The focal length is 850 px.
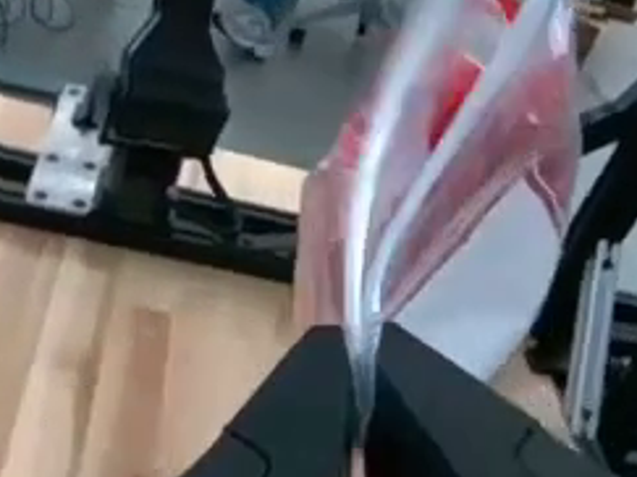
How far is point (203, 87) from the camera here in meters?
0.593

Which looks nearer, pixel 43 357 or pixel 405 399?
pixel 405 399

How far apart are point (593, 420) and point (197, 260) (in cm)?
33.2

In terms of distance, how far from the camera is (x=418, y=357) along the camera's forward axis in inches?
3.64

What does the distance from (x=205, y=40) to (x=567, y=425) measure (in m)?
0.398

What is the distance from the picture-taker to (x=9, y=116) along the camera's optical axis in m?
0.743

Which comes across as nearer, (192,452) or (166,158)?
(192,452)

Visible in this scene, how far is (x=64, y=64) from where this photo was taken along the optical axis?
7.710ft

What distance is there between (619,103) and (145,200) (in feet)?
1.189

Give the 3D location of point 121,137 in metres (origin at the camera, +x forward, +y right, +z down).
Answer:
(0.613, -0.144, -0.074)

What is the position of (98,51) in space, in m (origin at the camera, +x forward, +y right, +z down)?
(2.461, -0.651, -0.553)

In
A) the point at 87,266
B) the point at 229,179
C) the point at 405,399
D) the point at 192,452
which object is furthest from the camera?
the point at 229,179

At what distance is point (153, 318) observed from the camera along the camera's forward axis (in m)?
0.613

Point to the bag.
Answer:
[454,103]

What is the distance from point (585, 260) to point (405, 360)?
2.115ft

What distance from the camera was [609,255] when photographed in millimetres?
690

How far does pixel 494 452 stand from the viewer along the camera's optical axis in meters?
0.071

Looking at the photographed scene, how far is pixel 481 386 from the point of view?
84 mm
